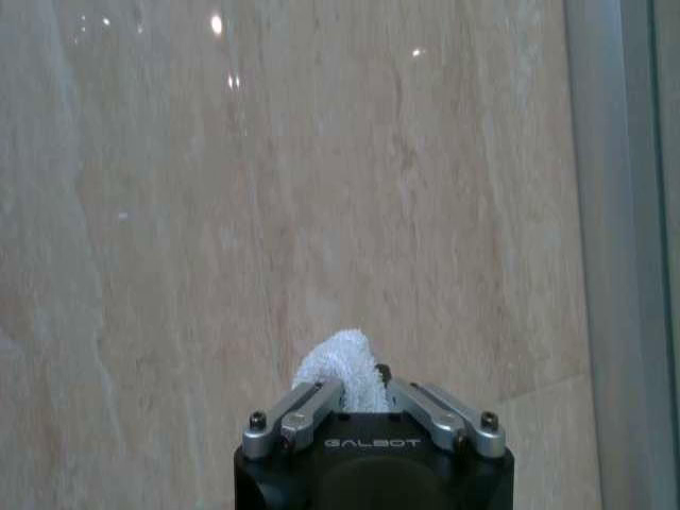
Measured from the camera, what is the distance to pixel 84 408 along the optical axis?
0.671 ft

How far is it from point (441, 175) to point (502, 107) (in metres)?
0.06

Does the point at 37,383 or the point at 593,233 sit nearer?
the point at 37,383

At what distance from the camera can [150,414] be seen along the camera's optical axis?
0.21 metres

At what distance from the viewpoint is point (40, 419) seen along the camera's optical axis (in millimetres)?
201

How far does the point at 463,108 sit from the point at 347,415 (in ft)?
0.58

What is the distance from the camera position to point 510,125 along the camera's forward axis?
24.3 centimetres

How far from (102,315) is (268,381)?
10.3 centimetres

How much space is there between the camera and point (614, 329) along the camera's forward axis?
248mm

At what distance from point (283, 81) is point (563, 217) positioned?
21.2cm

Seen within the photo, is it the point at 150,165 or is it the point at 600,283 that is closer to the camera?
the point at 150,165

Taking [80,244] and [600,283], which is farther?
[600,283]

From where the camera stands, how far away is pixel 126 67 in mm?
200

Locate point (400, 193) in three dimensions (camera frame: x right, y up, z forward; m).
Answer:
(0.036, 0.034, 0.231)

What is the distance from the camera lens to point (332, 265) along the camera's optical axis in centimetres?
22.5

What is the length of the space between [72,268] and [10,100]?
7.6cm

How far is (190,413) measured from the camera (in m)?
0.21

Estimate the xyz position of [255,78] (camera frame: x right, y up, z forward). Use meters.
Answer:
(-0.056, 0.085, 0.212)

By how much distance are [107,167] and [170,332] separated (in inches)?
3.20

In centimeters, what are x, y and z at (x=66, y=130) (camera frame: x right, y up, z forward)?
(-16.1, 5.7, 19.6)

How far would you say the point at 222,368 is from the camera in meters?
0.22
